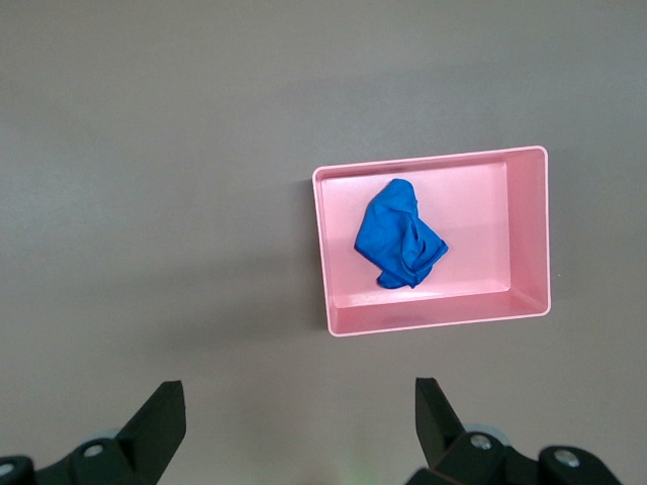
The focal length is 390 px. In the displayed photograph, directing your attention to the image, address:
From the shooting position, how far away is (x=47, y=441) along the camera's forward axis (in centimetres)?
67.6

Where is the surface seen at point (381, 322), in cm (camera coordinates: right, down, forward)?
(8.3, 11.7, 58.2)

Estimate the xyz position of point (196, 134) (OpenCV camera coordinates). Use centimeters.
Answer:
(-20.1, -17.0, 60.7)

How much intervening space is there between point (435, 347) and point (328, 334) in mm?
181

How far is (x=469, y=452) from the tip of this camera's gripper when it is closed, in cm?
7.9

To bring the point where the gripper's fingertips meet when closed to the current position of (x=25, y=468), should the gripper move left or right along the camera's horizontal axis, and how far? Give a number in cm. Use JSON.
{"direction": "left", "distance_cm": 6.5}

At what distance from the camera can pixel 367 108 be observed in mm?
603

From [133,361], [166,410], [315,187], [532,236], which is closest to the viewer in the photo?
[166,410]

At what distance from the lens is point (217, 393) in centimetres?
66.6

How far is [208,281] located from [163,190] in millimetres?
162

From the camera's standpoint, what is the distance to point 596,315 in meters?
0.65

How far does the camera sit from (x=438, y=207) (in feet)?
2.05

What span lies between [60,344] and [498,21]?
87.3 cm

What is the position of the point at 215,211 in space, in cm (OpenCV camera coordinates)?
(-17.6, -5.2, 62.4)

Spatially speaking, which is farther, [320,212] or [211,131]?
[211,131]

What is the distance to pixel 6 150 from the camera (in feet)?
2.00

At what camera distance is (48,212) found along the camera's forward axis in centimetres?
62.2

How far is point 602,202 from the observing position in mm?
622

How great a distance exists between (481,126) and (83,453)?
63.7 cm

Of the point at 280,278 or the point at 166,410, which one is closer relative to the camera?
the point at 166,410

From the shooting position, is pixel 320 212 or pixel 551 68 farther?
pixel 551 68

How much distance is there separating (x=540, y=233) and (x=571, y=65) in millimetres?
273

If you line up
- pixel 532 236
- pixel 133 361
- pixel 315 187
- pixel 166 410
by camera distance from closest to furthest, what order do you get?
pixel 166 410
pixel 315 187
pixel 532 236
pixel 133 361

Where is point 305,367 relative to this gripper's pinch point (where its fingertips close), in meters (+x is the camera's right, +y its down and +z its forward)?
(-0.023, 0.148, 0.496)

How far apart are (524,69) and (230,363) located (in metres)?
0.66

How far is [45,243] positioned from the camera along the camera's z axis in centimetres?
62.9

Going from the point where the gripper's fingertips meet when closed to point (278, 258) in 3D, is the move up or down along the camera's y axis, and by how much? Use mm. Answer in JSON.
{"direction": "up", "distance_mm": 37}
